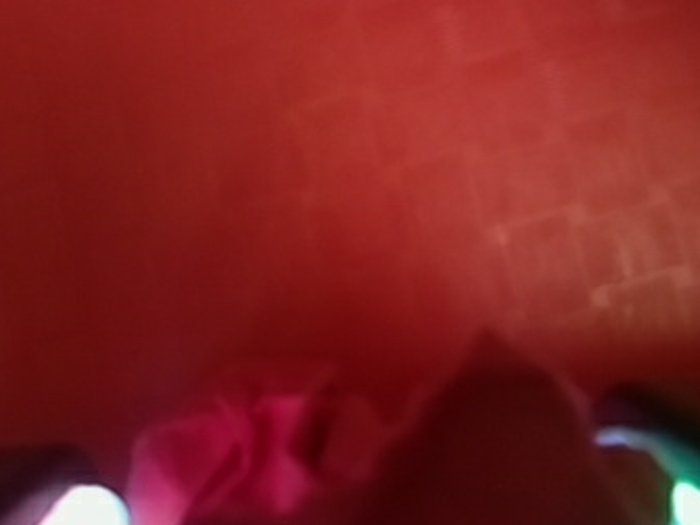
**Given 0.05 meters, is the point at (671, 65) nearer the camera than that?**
No.

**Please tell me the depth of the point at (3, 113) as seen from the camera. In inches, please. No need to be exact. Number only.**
4

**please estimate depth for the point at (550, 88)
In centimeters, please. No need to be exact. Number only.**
9

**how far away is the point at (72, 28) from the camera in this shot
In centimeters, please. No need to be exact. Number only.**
10

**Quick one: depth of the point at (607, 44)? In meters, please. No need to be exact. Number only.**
0.09

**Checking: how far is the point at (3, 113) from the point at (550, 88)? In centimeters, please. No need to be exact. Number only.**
8

